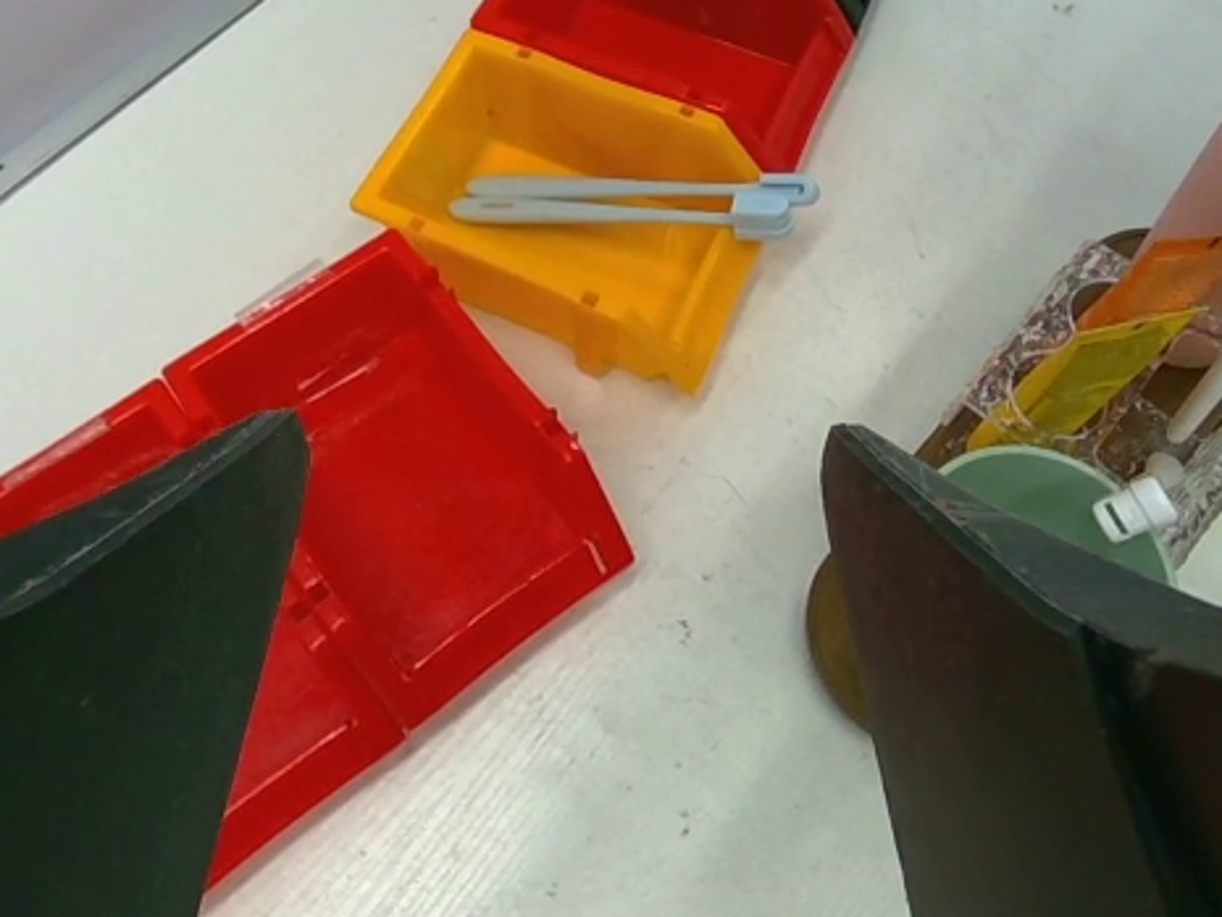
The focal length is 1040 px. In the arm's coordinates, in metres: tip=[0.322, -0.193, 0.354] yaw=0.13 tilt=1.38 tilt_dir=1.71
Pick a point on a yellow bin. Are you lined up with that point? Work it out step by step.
Yellow bin: at (550, 279)
Spot straight below the gripper: (588, 734)
Error right in the picture ≈ -0.020 m
Error up in the picture ≈ 0.181 m
Picture right, in the arm's axes = (cos(yaw), sin(yaw)) = (cos(0.13), sin(0.13)) = (0.992, 0.130)
Picture up, in the arm's axes = (-sin(yaw), cos(yaw)) = (-0.130, 0.992)
Move = error right × picture right + error up × picture up = -0.020 × (0.992, 0.130) + 0.181 × (-0.130, 0.992) = (-0.043, 0.177) m
New position = tip + move = (0.322, -0.193) + (-0.043, 0.177) = (0.279, -0.016) m
Distance to move = √((-0.043)² + 0.177²) = 0.182 m
Lined up (within 0.02 m)? 0.182 ≥ 0.02, so no
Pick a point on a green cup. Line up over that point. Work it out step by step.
Green cup: at (1034, 484)
Spot straight below the gripper: (588, 734)
Error right in the picture ≈ 0.154 m
Error up in the picture ≈ 0.066 m
Picture right, in the arm's axes = (cos(yaw), sin(yaw)) = (cos(0.13), sin(0.13)) = (0.992, 0.130)
Picture up, in the arm's axes = (-sin(yaw), cos(yaw)) = (-0.130, 0.992)
Move = error right × picture right + error up × picture up = 0.154 × (0.992, 0.130) + 0.066 × (-0.130, 0.992) = (0.144, 0.085) m
New position = tip + move = (0.322, -0.193) + (0.144, 0.085) = (0.466, -0.108) m
Distance to move = √(0.144² + 0.085²) = 0.167 m
Lined up already (within 0.02 m)? 0.167 ≥ 0.02, so no
